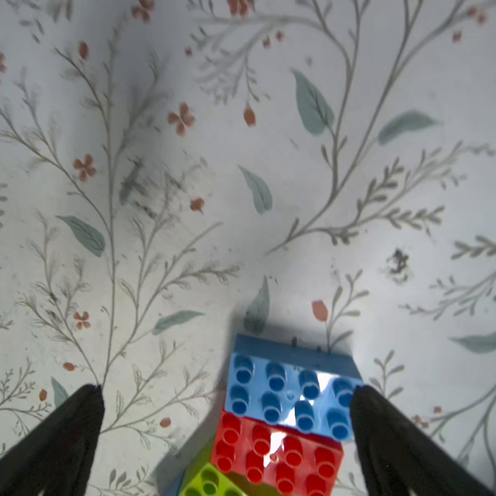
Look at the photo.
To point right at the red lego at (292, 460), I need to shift 1.2 inches to the right and 2.7 inches down.
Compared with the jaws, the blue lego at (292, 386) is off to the right.
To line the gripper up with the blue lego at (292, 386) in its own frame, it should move 1.2 inches to the right and 1.4 inches down.
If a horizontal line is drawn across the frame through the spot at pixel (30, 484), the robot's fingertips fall above it.
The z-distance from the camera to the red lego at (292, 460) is 5.6 inches.
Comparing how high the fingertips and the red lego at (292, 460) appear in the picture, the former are higher.
